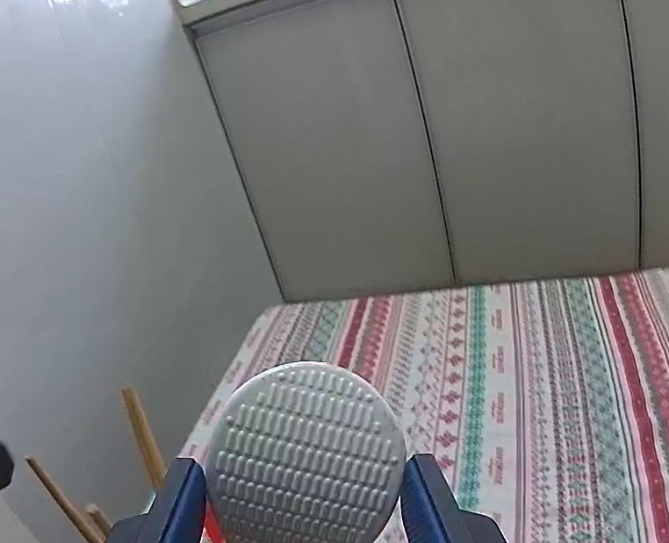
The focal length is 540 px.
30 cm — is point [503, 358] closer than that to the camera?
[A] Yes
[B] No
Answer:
[B] No
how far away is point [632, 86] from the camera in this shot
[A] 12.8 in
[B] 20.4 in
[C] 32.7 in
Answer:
[C] 32.7 in
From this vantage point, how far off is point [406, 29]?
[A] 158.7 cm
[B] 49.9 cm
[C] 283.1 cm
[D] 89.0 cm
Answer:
[D] 89.0 cm
